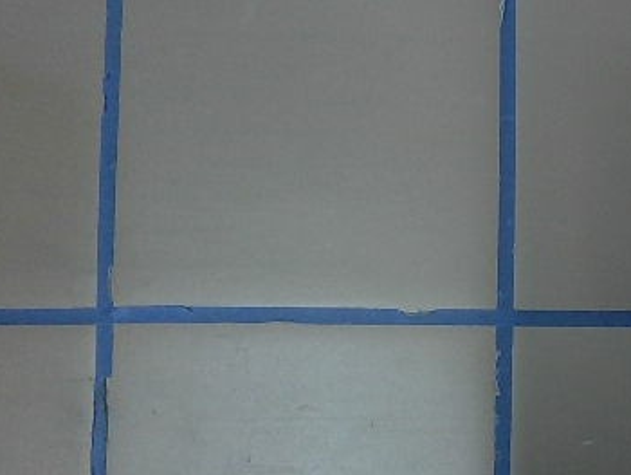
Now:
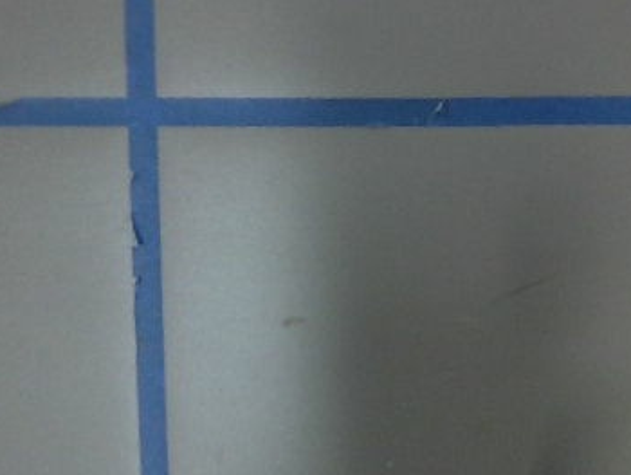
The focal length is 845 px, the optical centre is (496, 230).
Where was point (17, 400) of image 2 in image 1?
[421, 458]
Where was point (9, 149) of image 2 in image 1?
[433, 308]
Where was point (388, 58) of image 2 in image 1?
out of view
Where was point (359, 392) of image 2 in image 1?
[623, 455]
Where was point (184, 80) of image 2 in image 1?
[533, 271]
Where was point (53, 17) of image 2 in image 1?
[464, 236]
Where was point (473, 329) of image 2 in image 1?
out of view
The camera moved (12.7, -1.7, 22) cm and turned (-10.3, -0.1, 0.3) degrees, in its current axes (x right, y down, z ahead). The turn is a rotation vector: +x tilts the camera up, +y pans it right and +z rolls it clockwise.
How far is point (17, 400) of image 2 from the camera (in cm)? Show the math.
Same point in image 1: (421, 458)
Lens distortion: small
Corrected for the turn = (421, 458) rotated by (10.3, 0.1, -0.3) degrees = (426, 301)
Shift in x = 426 - 17 = 409 px
Pixels from centre = 426 - 496 = -70 px
Depth = (focal length * move right - pixels from centre * move ahead) / shift = (845 * 12.7 - (-70) * 22) / 409 = (10731.5 - (-1540)) / 409 = 12271.5 / 409 = 30.0 cm
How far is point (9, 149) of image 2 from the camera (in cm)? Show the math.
Same point in image 1: (433, 308)
Lens distortion: small
Corrected for the turn = (433, 308) rotated by (10.3, 0.1, -0.3) degrees = (435, 156)
Shift in x = 435 - 9 = 426 px
Pixels from centre = 435 - 496 = -61 px
Depth = (focal length * move right - pixels from centre * move ahead) / shift = (845 * 12.7 - (-61) * 22) / 426 = (10731.5 - (-1342)) / 426 = 12073.5 / 426 = 28.3 cm
